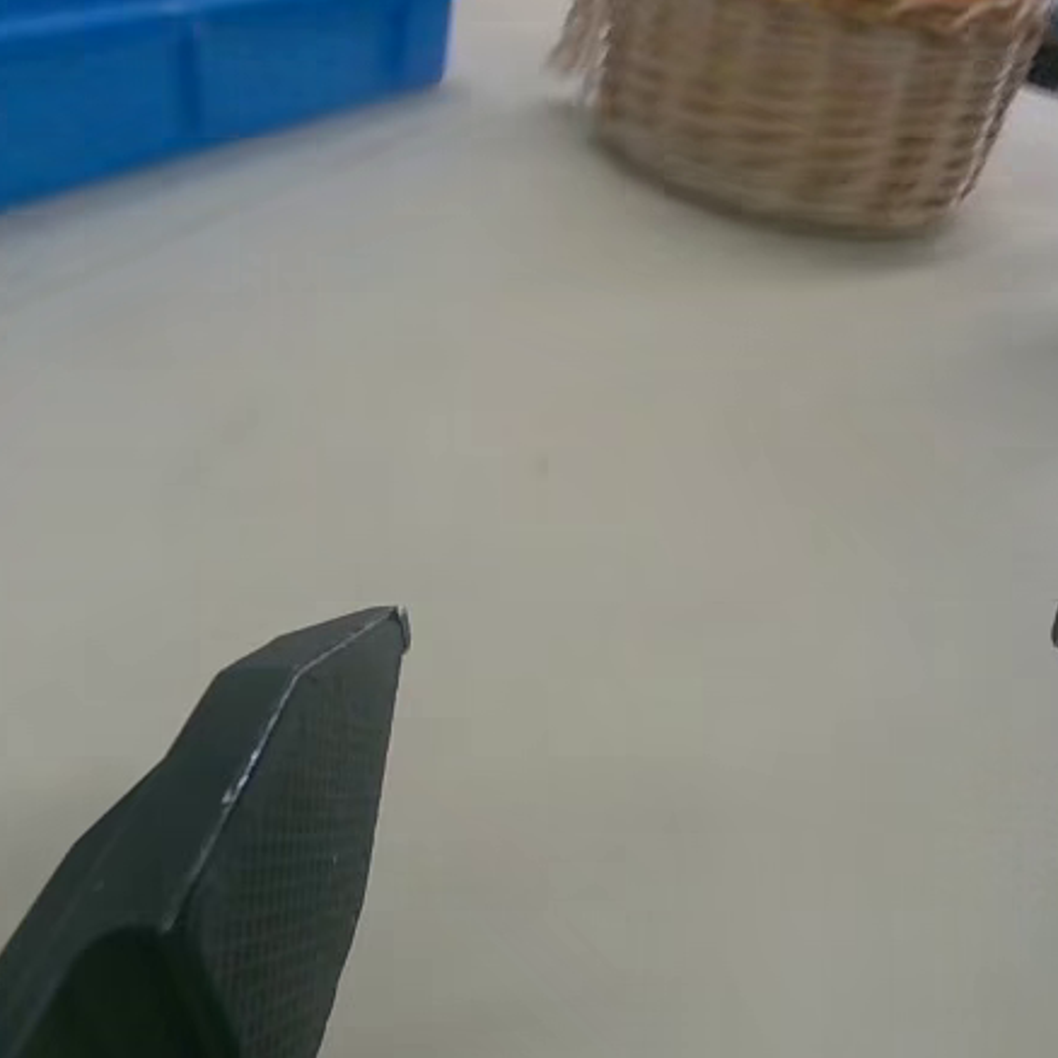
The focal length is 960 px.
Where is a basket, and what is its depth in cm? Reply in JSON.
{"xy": [844, 109], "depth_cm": 38.1}
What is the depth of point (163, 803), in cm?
6.3
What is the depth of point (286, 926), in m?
0.068
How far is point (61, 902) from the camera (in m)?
0.057
